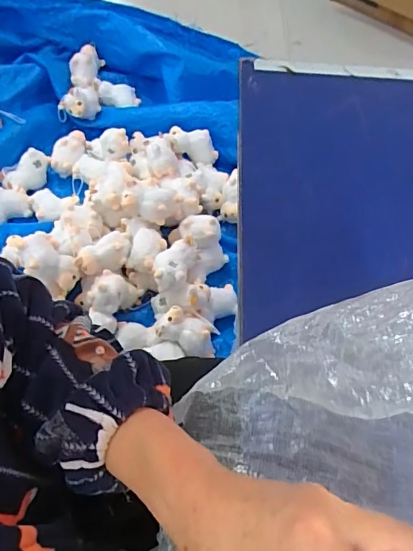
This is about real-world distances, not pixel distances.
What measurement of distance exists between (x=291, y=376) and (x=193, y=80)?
3.155ft

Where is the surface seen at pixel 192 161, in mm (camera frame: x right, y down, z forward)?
(-33, -261, 1097)

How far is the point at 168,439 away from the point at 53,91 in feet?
3.346

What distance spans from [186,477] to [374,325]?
155mm

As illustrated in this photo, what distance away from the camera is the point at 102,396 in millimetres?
265

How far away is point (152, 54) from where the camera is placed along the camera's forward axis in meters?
1.122

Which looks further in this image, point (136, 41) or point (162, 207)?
point (136, 41)

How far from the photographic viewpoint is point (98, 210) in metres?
0.946

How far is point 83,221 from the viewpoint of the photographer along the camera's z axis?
91.2 centimetres

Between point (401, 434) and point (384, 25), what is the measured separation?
4.683ft

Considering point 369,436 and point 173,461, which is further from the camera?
point 369,436

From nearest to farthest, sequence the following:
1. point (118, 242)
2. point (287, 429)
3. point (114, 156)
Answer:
point (287, 429) < point (118, 242) < point (114, 156)

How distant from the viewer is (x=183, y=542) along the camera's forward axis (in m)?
0.225

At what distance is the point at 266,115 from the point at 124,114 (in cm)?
66.7

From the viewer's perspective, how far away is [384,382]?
0.291 meters

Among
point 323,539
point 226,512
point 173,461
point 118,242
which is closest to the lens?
point 323,539

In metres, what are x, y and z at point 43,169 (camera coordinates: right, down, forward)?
(-0.352, -0.226, 1.012)

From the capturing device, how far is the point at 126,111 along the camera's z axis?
3.586 ft

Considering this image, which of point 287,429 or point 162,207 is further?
point 162,207

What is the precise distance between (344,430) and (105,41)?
1.071m

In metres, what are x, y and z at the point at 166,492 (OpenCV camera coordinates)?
(-0.021, 0.113, 0.237)

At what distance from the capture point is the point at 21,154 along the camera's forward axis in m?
1.012

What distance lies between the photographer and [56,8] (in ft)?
3.485
